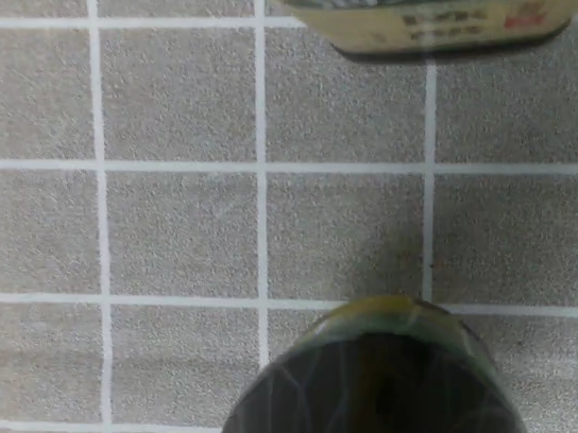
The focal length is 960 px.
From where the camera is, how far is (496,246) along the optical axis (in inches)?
10.61

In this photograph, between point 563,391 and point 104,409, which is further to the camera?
point 104,409

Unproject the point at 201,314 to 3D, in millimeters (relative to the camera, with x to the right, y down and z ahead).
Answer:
(-26, 30, 288)

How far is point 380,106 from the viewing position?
10.72 inches

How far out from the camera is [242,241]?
0.284 metres

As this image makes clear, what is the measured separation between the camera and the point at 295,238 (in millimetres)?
281

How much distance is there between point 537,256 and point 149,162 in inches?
4.57

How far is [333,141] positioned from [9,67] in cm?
10.0

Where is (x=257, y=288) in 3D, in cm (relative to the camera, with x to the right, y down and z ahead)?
(-0.9, 2.1, 28.4)

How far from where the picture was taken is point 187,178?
28.5 centimetres

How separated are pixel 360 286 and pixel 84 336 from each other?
0.286 feet

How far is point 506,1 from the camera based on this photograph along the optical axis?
163 millimetres

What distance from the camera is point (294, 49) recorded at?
27.6 centimetres

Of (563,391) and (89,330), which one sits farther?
(89,330)

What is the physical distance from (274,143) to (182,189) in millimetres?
31

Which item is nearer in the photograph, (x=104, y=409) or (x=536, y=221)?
(x=536, y=221)

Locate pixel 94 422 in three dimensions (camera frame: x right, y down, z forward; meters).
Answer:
(-0.061, 0.064, 0.298)

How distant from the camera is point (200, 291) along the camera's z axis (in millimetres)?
288

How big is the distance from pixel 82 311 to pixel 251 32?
99 millimetres

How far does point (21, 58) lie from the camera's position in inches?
11.51

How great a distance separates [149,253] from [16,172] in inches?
1.87
